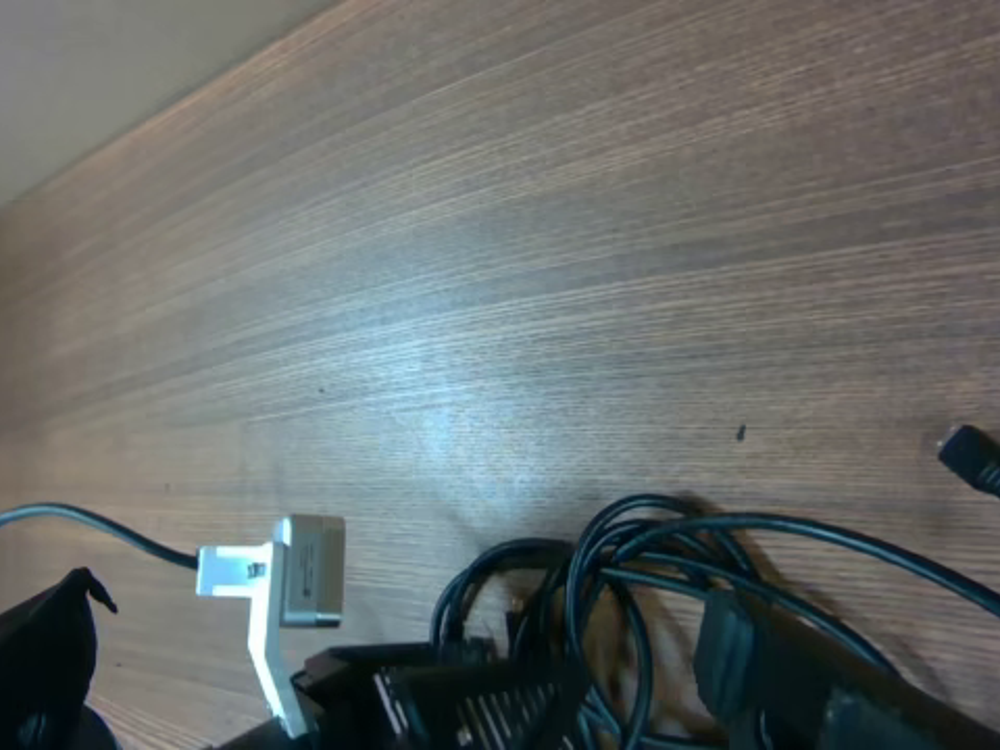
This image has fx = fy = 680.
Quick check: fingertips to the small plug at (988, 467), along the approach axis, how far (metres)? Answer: 0.119
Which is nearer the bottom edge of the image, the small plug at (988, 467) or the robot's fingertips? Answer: the robot's fingertips
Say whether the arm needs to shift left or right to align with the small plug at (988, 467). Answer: right
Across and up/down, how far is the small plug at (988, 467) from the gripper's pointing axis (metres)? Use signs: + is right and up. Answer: (0.194, -0.050)
